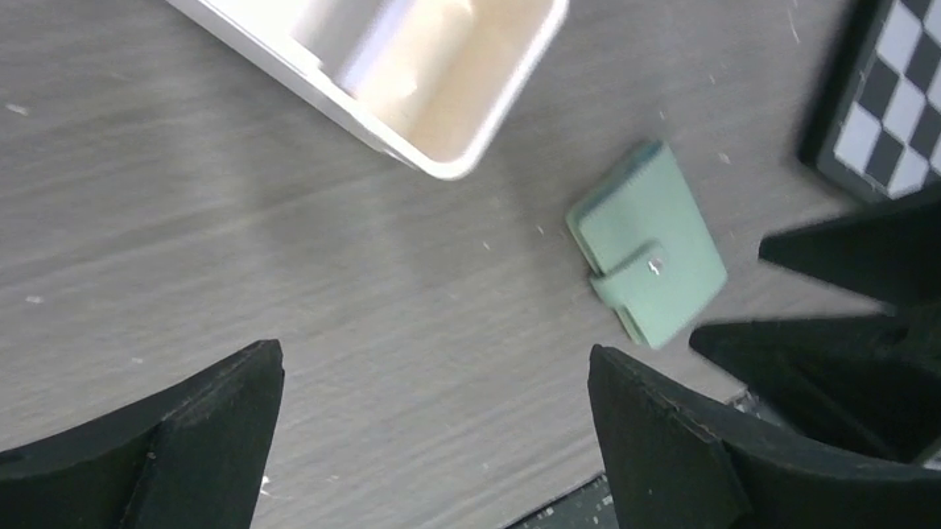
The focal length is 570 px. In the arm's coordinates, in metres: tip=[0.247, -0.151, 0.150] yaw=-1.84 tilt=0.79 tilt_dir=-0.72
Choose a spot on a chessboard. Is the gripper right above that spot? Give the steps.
Chessboard: pixel (907, 111)
Where the gripper would land: (321, 274)
Gap right in the image: about 0.412 m
Gap up in the image: about 0.093 m
Image right, in the arm's axes = (cos(yaw), sin(yaw)) = (cos(-1.84), sin(-1.84)) = (-0.266, -0.964)
Image up, in the arm's axes = (-sin(yaw), cos(yaw)) = (0.964, -0.266)
Move = gap right * image right + gap up * image up = 0.412 * (-0.266, -0.964) + 0.093 * (0.964, -0.266) = (-0.020, -0.422) m
New position = tip + move = (0.247, -0.151) + (-0.020, -0.422) = (0.227, -0.573) m
Distance to move = sqrt((-0.020)^2 + (-0.422)^2) = 0.422 m
Lined up (within 0.02 m)? 0.422 >= 0.02, so no
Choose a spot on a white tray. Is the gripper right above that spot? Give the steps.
White tray: pixel (407, 42)
Where the gripper would land: (321, 274)
Gap right in the image: about 0.043 m
Gap up in the image: about 0.107 m
Image right, in the arm's axes = (cos(yaw), sin(yaw)) = (cos(-1.84), sin(-1.84)) = (-0.266, -0.964)
Image up, in the arm's axes = (-sin(yaw), cos(yaw)) = (0.964, -0.266)
Move = gap right * image right + gap up * image up = 0.043 * (-0.266, -0.964) + 0.107 * (0.964, -0.266) = (0.092, -0.070) m
New position = tip + move = (0.247, -0.151) + (0.092, -0.070) = (0.339, -0.221) m
Distance to move = sqrt(0.092^2 + (-0.070)^2) = 0.116 m
Lined up (within 0.02 m)? 0.116 >= 0.02, so no
